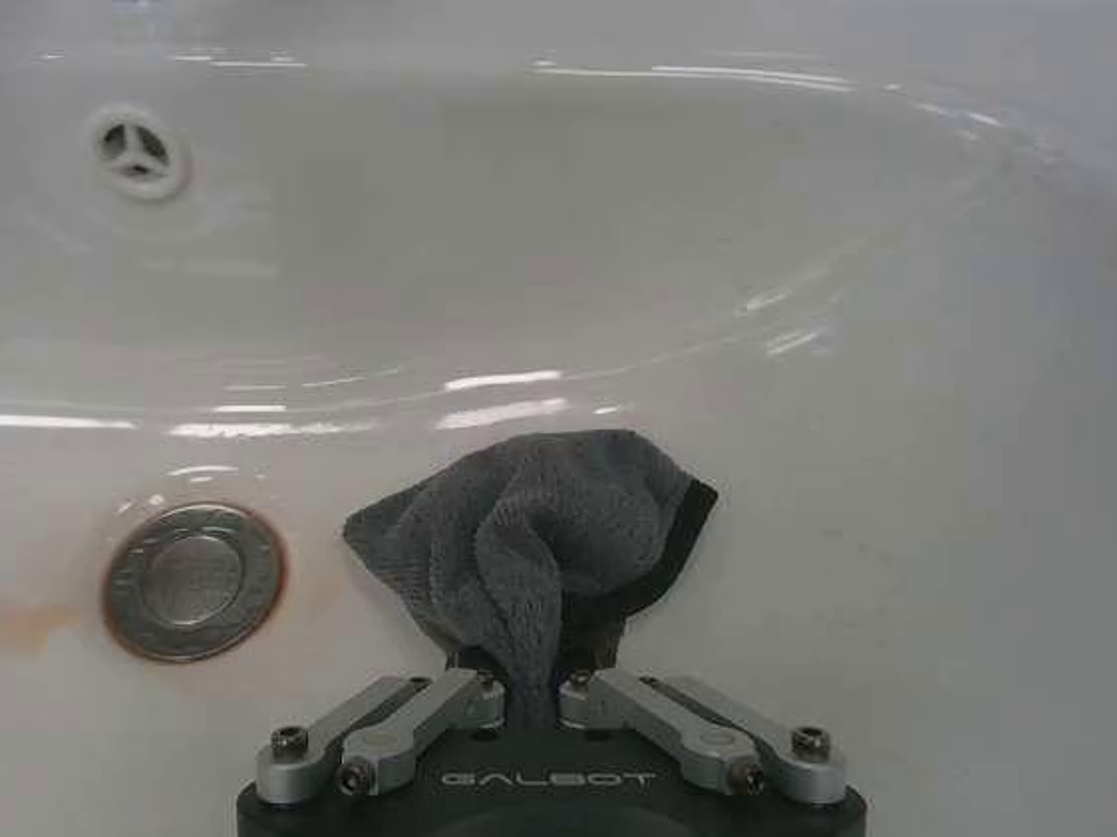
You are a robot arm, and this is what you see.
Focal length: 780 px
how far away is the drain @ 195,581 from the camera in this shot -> Around 26.4 cm
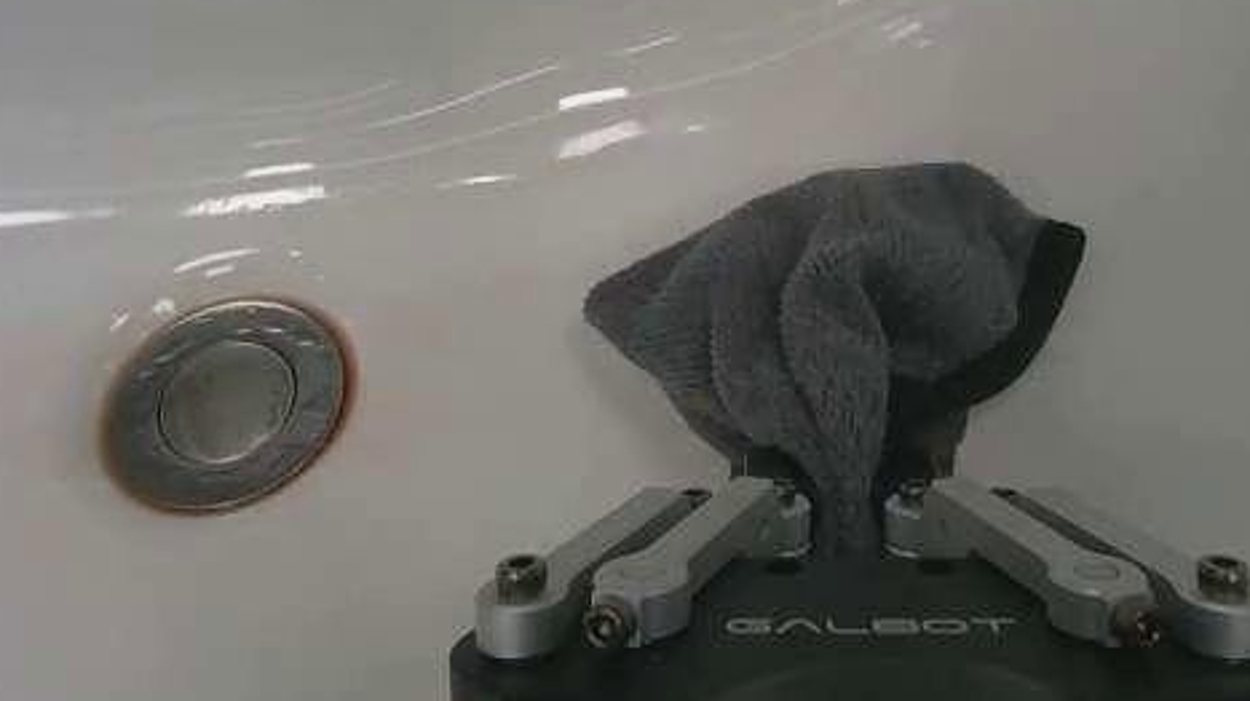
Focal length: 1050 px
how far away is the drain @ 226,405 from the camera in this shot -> Around 27.1 cm
